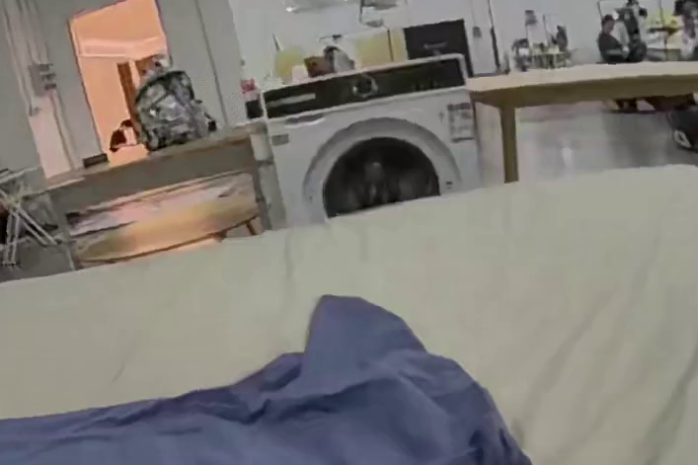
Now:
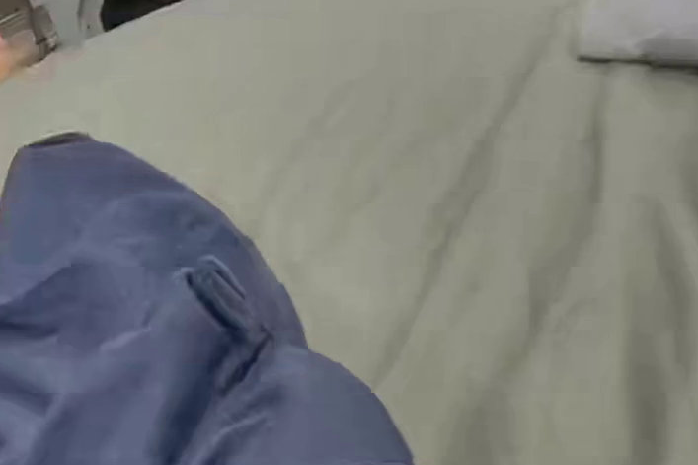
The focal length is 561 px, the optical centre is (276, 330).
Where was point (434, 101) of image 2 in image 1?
[643, 345]
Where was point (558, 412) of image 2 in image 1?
out of view
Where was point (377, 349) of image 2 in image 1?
out of view
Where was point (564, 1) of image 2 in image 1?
out of view
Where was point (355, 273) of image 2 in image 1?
out of view
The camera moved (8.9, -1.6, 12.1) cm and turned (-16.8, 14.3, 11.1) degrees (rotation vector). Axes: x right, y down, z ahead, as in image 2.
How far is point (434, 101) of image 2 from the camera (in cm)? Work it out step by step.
In image 1: (643, 345)
Lens distortion: too large to triangulate
Depth ≈ 36.2 cm
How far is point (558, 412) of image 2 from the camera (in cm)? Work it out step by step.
In image 1: out of view, so can't triangulate
Depth ≈ 18.5 cm
